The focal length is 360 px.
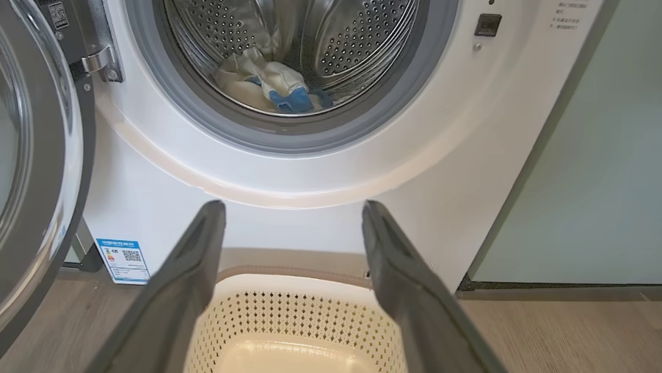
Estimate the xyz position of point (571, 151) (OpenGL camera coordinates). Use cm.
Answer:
(28.8, 4.2, -45.4)

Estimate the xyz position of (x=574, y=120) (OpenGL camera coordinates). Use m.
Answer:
(0.276, 0.075, -0.426)

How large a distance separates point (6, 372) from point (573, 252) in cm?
87.5

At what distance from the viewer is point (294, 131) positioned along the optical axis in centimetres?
44.5

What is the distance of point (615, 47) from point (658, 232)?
0.34 meters

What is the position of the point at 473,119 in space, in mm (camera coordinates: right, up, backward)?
(161, 77, -422)

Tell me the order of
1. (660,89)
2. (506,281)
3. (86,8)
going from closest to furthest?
(86,8), (660,89), (506,281)

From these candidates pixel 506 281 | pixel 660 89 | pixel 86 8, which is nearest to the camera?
pixel 86 8

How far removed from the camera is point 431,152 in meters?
0.45

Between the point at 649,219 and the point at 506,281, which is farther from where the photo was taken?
the point at 506,281

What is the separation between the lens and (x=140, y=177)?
17.67 inches

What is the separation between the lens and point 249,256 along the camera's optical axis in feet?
1.83

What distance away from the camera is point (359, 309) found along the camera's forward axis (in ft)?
1.76

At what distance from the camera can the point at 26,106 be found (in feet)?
0.85

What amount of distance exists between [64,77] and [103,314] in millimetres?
515

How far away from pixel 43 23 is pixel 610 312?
2.991 ft

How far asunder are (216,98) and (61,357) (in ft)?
1.56

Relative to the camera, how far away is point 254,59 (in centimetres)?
61.2

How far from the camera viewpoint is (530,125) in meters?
0.43

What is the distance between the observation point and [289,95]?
1.861 ft

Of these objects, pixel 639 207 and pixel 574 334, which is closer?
pixel 639 207

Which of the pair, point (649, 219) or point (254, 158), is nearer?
point (254, 158)

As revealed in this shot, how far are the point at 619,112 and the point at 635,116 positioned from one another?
0.02 meters
